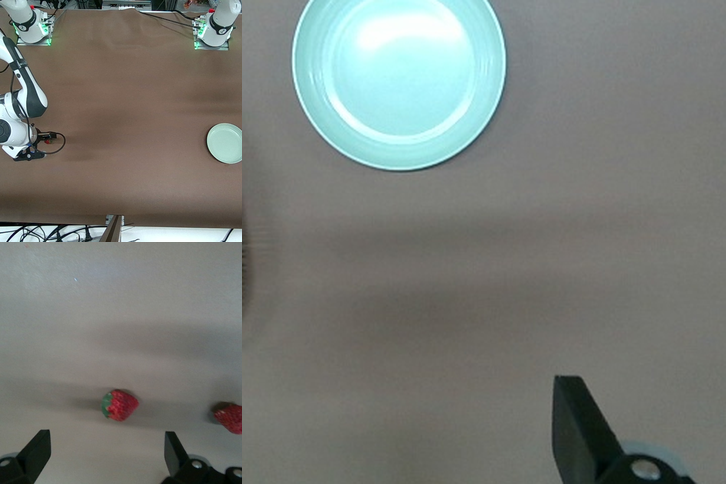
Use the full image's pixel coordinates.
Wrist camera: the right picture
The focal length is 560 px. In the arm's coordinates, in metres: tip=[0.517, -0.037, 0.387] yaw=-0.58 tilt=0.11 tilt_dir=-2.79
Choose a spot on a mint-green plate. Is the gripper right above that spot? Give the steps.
Mint-green plate: pixel (399, 59)
Where the gripper would land: (439, 170)
Error right in the image: about -0.037 m
Error up in the image: about 0.107 m
Image right, in the arm's axes = (cos(yaw), sin(yaw)) = (cos(-0.58), sin(-0.58)) = (0.836, -0.548)
Image up, in the arm's axes = (-sin(yaw), cos(yaw)) = (0.548, 0.836)
Move = error right * image right + error up * image up = -0.037 * (0.836, -0.548) + 0.107 * (0.548, 0.836) = (0.028, 0.110) m
Target = tip + move = (0.517, -0.037) + (0.028, 0.110) = (0.545, 0.073) m
Length of the move = sqrt(0.028^2 + 0.110^2) = 0.114 m
Lined up (within 0.02 m)? 0.114 >= 0.02, so no
